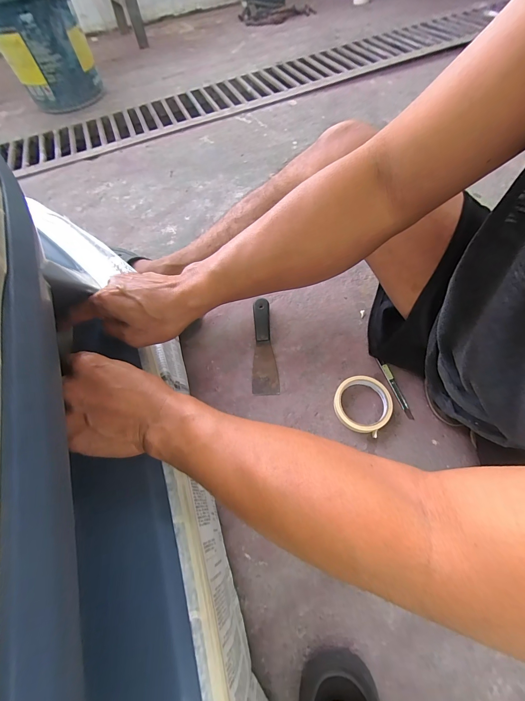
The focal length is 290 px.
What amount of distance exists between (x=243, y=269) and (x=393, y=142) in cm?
15.9

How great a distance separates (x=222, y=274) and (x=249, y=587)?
0.425 m

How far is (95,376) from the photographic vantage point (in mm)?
245

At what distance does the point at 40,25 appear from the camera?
0.891 m

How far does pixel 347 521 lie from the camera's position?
0.160m

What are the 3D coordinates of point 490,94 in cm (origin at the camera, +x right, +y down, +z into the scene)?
(14.4, -16.2, 18.5)

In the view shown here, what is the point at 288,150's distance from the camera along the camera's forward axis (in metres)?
0.858

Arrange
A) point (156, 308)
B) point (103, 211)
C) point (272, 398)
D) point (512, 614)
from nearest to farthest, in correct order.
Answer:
point (512, 614) < point (156, 308) < point (272, 398) < point (103, 211)

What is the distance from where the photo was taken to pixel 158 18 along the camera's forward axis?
1.652 meters

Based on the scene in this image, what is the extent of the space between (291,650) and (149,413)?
0.378 meters

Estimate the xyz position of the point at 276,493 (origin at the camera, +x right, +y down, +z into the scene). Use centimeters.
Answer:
(0.9, 8.9, 18.2)

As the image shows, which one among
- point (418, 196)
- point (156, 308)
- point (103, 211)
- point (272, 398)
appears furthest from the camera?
point (103, 211)

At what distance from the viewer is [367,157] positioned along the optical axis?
0.250 m

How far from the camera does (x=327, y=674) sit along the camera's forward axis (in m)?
0.334

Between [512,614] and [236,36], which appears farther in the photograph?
[236,36]

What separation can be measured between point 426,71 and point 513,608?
1.489 m

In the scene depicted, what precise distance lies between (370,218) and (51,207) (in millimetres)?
897

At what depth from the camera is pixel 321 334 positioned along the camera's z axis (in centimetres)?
57.9

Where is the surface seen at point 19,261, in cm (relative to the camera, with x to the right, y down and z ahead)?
(-14.7, -5.4, 17.6)

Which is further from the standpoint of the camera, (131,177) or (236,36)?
(236,36)

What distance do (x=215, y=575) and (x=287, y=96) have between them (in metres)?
1.295

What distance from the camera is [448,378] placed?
0.406 metres
